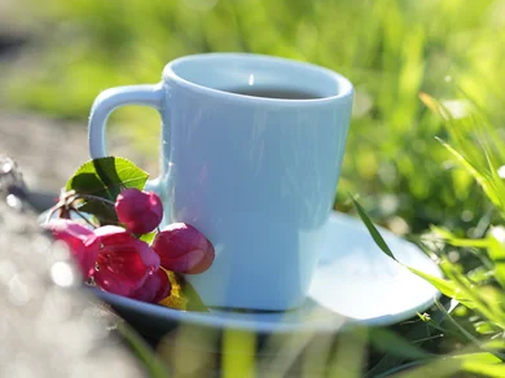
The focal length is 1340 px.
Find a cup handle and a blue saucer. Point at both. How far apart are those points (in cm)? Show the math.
Cup handle: at (113, 104), depth ~ 51.0 cm
Blue saucer: at (329, 294), depth ~ 53.1 cm
Gap in the image plane ~ 11.1 cm
Depth gap = 53.1 - 51.0 = 2.1 cm
Distance = sqrt(gap in the image plane**2 + depth gap**2) = sqrt(11.1**2 + 2.1**2) = 11.3 cm
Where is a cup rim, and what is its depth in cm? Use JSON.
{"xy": [275, 60], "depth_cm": 54.4}
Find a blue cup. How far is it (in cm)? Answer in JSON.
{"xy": [245, 167], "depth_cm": 49.2}
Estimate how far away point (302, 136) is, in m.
0.496
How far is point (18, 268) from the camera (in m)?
0.418
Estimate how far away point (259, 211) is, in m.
0.498
